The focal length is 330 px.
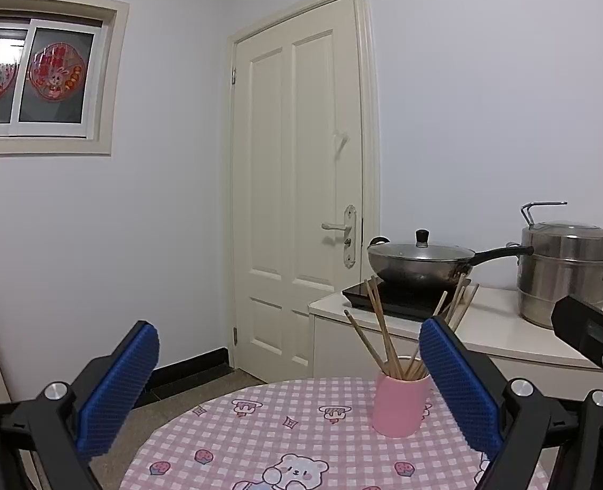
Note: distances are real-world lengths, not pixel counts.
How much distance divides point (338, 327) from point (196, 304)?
1.22 m

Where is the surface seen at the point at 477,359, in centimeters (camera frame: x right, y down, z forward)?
(5.3, 3.5, 8.6)

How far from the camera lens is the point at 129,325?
1.49 metres

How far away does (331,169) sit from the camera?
136.4 centimetres

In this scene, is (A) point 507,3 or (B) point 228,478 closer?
(B) point 228,478

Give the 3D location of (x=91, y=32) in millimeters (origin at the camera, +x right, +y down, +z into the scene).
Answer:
(-1098, -1103, 1193)

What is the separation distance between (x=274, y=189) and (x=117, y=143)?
82.2 centimetres

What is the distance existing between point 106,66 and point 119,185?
622 millimetres

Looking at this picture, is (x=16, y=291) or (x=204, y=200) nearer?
(x=16, y=291)

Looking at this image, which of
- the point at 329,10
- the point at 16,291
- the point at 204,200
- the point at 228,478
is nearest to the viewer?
the point at 228,478

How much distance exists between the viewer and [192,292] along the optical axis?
177.5 centimetres

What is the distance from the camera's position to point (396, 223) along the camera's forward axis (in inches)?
47.18

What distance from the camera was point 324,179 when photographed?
1.39m

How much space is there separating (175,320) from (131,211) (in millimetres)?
646

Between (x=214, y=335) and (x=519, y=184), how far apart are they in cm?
176.8

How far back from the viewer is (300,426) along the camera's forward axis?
1.533 ft

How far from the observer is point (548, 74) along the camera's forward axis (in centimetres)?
74.4

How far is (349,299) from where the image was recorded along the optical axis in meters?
0.84

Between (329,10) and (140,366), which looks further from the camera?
(329,10)

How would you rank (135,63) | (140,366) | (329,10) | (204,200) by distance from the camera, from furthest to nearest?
1. (204,200)
2. (135,63)
3. (329,10)
4. (140,366)

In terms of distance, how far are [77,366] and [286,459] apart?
4.695 feet

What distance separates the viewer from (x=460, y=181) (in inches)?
40.17

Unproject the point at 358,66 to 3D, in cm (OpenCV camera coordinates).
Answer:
(24.2, -73.6, 121.0)
